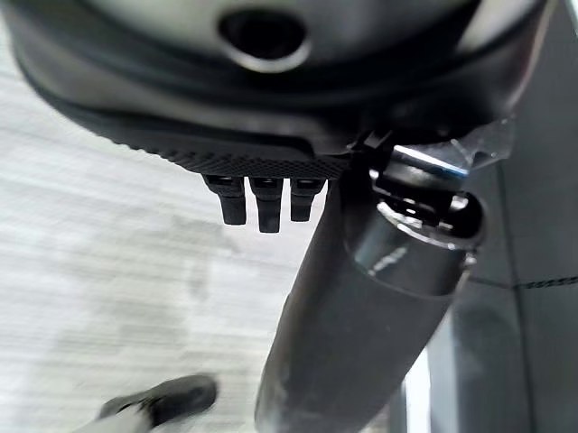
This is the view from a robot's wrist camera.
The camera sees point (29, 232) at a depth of 0.517 meters.
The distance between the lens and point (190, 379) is 0.472 meters.
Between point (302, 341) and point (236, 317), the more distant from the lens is point (236, 317).
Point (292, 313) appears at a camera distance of 0.107 meters.
